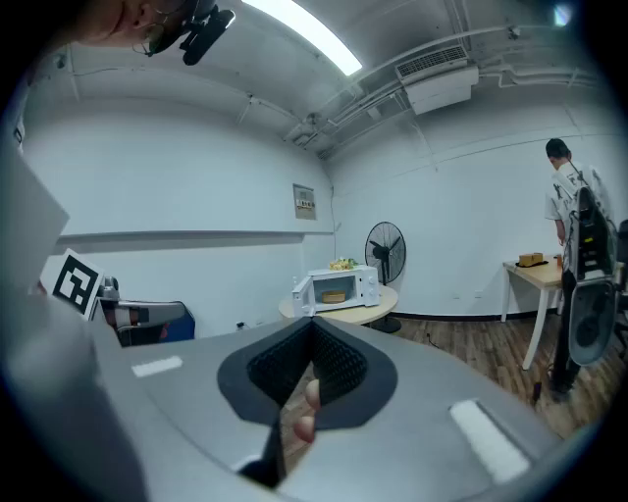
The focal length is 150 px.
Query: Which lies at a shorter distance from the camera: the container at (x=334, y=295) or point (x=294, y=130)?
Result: the container at (x=334, y=295)
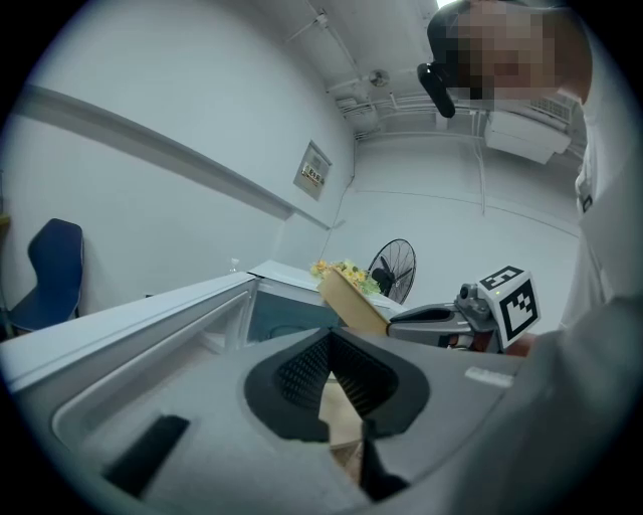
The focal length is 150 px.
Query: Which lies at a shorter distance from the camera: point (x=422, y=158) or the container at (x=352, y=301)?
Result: the container at (x=352, y=301)
